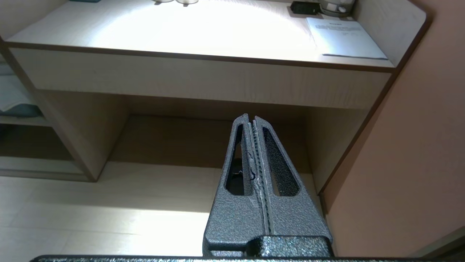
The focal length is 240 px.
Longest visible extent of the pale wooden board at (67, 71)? 112 cm or so.
